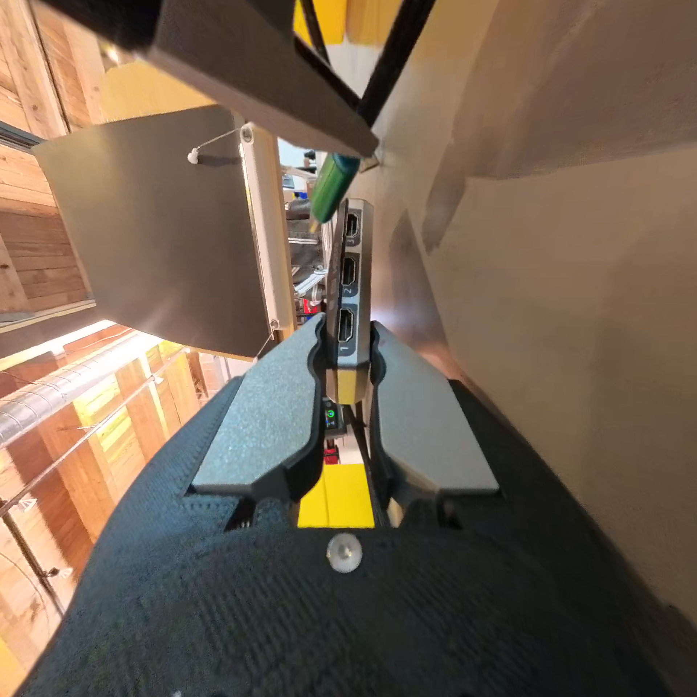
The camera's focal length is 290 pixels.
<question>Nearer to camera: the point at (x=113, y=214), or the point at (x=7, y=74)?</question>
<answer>The point at (x=113, y=214).</answer>
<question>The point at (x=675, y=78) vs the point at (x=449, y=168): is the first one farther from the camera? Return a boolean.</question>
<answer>False</answer>
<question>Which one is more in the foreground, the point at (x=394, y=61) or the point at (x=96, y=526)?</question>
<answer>The point at (x=394, y=61).</answer>
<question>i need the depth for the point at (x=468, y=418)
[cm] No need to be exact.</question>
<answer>8 cm.</answer>
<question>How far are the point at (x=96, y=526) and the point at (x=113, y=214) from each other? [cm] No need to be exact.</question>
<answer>430 cm.</answer>
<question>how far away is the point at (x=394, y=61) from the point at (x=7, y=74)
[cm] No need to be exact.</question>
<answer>509 cm.</answer>
